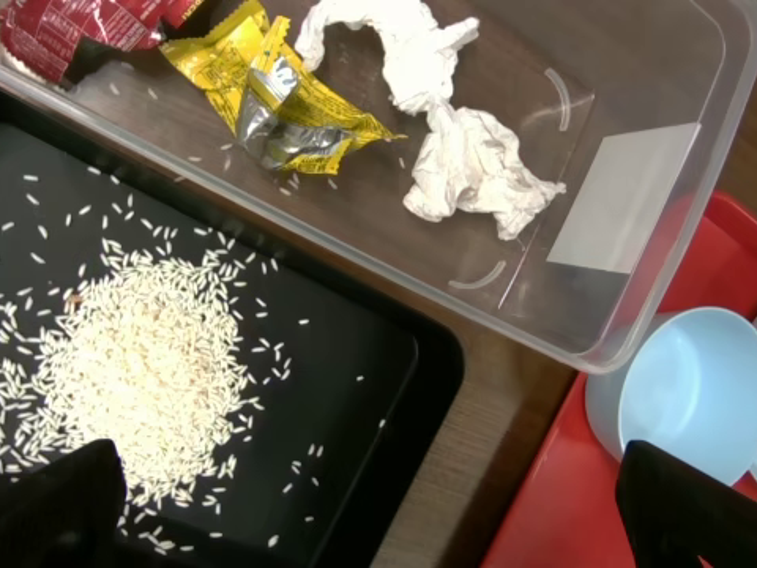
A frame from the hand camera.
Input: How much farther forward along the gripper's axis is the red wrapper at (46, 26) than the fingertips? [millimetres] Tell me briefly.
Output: Something like 167 mm.
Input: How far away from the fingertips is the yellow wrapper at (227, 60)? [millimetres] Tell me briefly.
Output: Around 219 mm to the yellow wrapper at (227, 60).
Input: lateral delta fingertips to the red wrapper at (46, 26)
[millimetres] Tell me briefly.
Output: I'd say 137 mm to the left.
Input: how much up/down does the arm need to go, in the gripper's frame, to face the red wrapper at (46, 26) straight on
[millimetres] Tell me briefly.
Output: Jog 77 mm up.
